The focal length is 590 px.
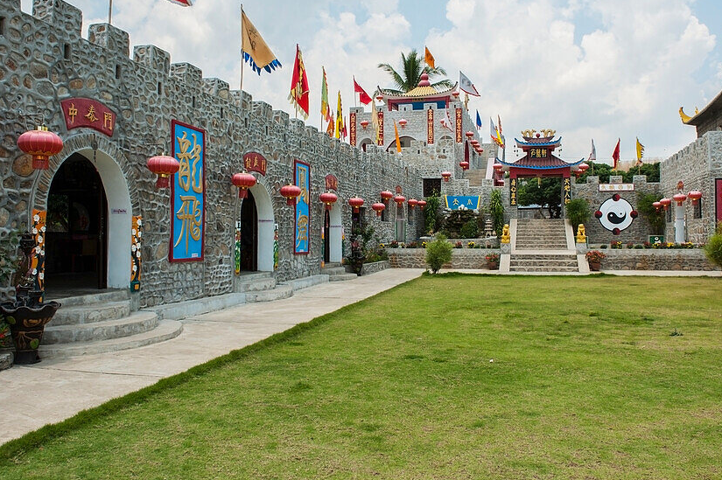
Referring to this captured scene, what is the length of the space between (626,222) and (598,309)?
651 inches

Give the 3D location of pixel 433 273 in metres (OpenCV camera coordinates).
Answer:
(2.06, 0.93, 16.61)

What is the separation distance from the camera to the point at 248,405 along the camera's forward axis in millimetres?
4516

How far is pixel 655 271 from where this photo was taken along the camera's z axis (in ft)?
56.0

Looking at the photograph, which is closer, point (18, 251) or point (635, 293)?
point (18, 251)

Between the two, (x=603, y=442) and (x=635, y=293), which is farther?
(x=635, y=293)

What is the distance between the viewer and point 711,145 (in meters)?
17.6

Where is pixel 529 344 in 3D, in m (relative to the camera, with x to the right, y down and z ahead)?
(1.91, 1.17, 6.66)

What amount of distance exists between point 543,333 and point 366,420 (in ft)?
12.8

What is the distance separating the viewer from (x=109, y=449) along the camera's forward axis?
3.68 meters

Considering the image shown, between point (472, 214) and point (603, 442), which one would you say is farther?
point (472, 214)

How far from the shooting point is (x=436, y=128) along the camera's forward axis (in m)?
32.4

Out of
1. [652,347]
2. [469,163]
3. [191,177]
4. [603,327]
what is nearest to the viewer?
[652,347]

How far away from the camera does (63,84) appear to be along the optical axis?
713cm

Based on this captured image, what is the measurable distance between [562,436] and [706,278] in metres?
13.2

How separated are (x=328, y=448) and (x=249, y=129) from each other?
884 cm

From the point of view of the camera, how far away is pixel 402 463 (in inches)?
133

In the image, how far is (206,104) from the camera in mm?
10162

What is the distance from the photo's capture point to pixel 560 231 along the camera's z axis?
22705 millimetres

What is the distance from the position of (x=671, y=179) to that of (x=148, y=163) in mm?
19966

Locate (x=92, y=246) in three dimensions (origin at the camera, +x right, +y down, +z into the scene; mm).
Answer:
(-5489, 114, 12285)

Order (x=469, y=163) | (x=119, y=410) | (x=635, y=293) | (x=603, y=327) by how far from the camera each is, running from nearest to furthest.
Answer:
(x=119, y=410), (x=603, y=327), (x=635, y=293), (x=469, y=163)

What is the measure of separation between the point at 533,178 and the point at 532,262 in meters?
17.8
